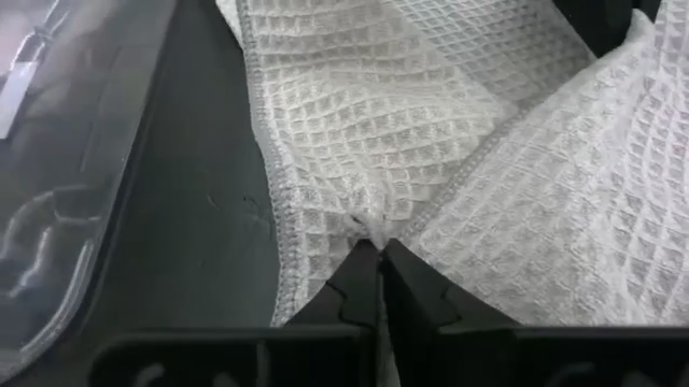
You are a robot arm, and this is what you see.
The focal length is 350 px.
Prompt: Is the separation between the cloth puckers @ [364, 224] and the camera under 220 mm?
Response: yes

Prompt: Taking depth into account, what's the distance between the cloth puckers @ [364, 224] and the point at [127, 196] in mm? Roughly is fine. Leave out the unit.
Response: 85

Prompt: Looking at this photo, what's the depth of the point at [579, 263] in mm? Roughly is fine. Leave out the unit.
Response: 103

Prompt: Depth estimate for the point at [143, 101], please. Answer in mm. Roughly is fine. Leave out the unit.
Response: 145

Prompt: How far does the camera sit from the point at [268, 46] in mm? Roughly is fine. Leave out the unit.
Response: 140

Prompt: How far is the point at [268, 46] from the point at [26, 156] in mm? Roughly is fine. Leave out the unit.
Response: 99

